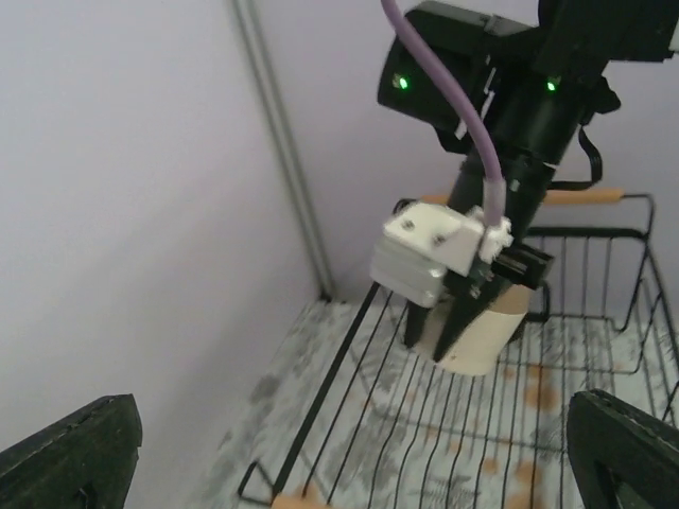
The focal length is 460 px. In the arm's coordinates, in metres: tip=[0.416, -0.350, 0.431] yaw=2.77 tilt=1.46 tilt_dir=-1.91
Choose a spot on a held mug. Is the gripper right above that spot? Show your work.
Held mug: pixel (484, 334)
Where the gripper would land: below the picture
Gap right in the picture ≈ 0.063 m
Gap up in the picture ≈ 0.189 m
Picture right, in the arm's axes = (cos(yaw), sin(yaw)) = (cos(2.77), sin(2.77)) = (-0.932, 0.363)
Picture up, in the arm's axes = (-sin(yaw), cos(yaw)) = (-0.363, -0.932)
Move = gap right · picture right + gap up · picture up = 0.063 · (-0.932, 0.363) + 0.189 · (-0.363, -0.932) = (-0.127, -0.153) m
Goal = tip + move = (0.416, -0.350) + (-0.127, -0.153) = (0.289, -0.503) m
Length of the move = √((-0.127)² + (-0.153)²) = 0.199 m
Lined up (within 0.02 m)? 0.199 ≥ 0.02, so no
